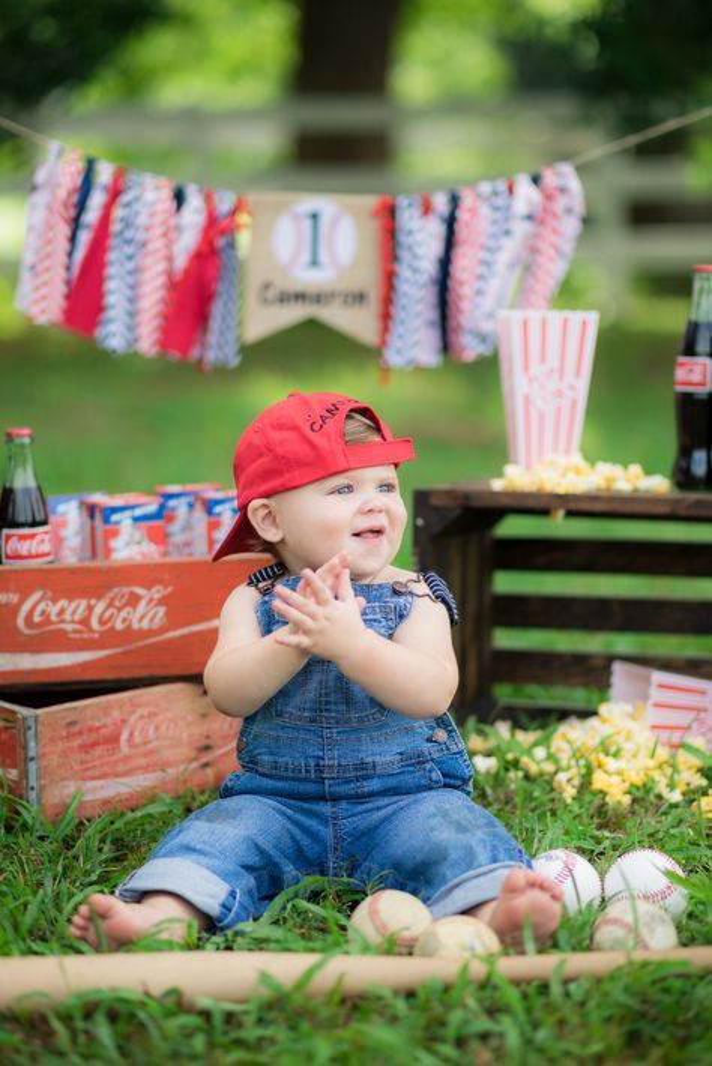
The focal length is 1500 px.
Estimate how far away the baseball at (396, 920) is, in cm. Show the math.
Endpoints: (349, 922), (433, 922)
Actual size ≈ 14.3 cm
Size in the image = 433 - 349 = 84 px
Distance from the camera = focal length × actual size / size in the image = 1500 × 14.3 / 84 = 255.4 cm
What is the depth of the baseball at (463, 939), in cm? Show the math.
Endpoints: (415, 944), (501, 944)
Actual size ≈ 14.2 cm
Size in the image = 501 - 415 = 86 px
Distance from the camera = focal length × actual size / size in the image = 1500 × 14.2 / 86 = 247.7 cm
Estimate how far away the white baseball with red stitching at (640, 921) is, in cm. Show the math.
Endpoints: (592, 932), (677, 933)
Actual size ≈ 14.6 cm
Size in the image = √((677 - 592)² + (933 - 932)²) = 85 px
Distance from the camera = focal length × actual size / size in the image = 1500 × 14.6 / 85 = 257.6 cm
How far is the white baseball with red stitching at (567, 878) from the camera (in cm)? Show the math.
Endpoints: (550, 850), (595, 907)
Actual size ≈ 13.6 cm
Size in the image = √((595 - 550)² + (907 - 850)²) = 73 px
Distance from the camera = focal length × actual size / size in the image = 1500 × 13.6 / 73 = 279.5 cm
